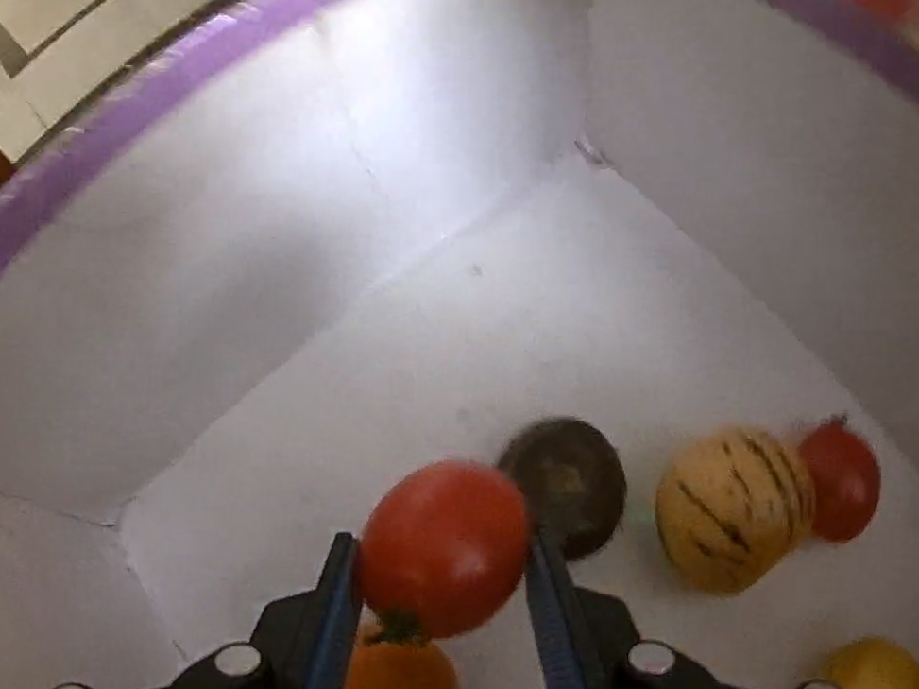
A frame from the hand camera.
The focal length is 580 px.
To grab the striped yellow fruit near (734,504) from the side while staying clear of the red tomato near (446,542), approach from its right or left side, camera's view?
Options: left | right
right
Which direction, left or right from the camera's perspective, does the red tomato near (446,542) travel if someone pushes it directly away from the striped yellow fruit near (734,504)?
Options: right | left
left
